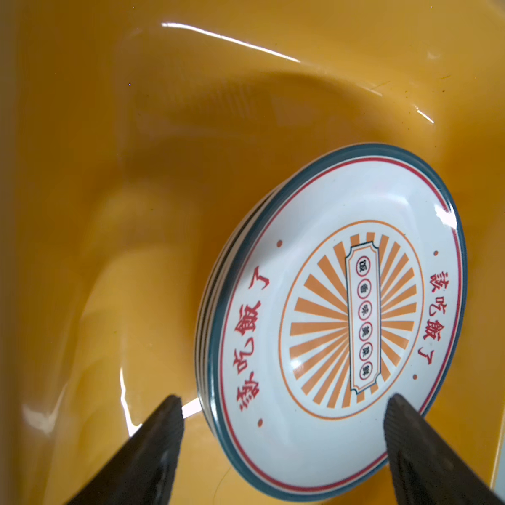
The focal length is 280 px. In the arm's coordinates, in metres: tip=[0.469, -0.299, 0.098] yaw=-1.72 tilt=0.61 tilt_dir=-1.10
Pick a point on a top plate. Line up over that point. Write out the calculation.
Top plate: at (336, 327)
Where the gripper would land: (244, 360)
Gap right in the picture ~ 0.056 m
Gap up in the picture ~ 0.001 m
Picture right, in the arm's axes = (cos(yaw), sin(yaw)) = (cos(-1.72), sin(-1.72)) = (-0.149, -0.989)
Picture up, in the arm's axes = (-sin(yaw), cos(yaw)) = (0.989, -0.149)
Move = gap right * picture right + gap up * picture up = 0.056 * (-0.149, -0.989) + 0.001 * (0.989, -0.149) = (-0.007, -0.056) m
New position = tip + move = (0.469, -0.299) + (-0.007, -0.056) = (0.462, -0.355) m
Length of the move = sqrt((-0.007)**2 + (-0.056)**2) = 0.056 m
Already lined up (within 0.02 m)? 0.056 >= 0.02, so no
